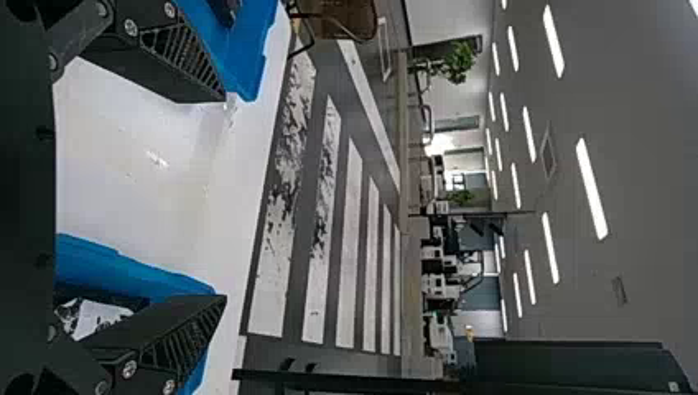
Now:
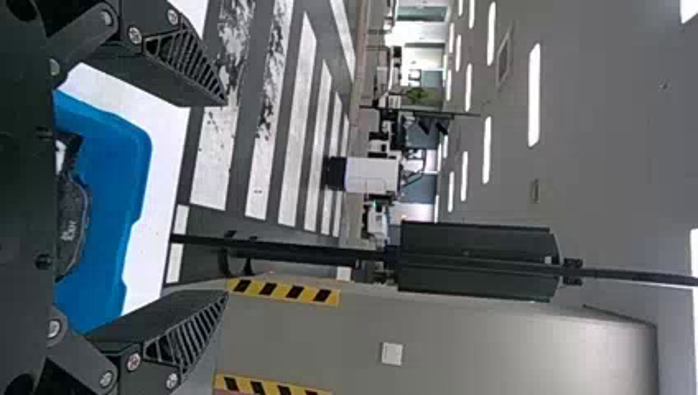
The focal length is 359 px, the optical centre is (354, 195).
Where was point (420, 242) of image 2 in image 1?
[501, 368]
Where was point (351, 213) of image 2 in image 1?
[411, 327]
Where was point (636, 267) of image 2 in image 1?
out of view
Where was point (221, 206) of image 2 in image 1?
[278, 333]
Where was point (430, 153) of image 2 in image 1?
[487, 255]
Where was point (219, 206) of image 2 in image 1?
[276, 333]
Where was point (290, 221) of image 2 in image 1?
[348, 342]
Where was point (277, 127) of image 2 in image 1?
[330, 245]
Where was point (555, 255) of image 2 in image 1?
[683, 381]
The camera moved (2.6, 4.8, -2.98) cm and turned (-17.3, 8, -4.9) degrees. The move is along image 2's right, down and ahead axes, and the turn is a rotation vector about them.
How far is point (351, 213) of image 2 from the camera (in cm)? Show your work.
Match in image 1: (411, 327)
Lens distortion: small
Corrected for the turn = (411, 327) rotated by (17.3, -8, 4.9) degrees = (352, 214)
Disparity in x = 352 - 351 = 1 px, too small to triangulate
Depth by eye ≈ 739.9 cm
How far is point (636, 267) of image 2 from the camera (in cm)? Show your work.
Match in image 1: out of view, so can't triangulate
Depth by eye ≈ 233.0 cm
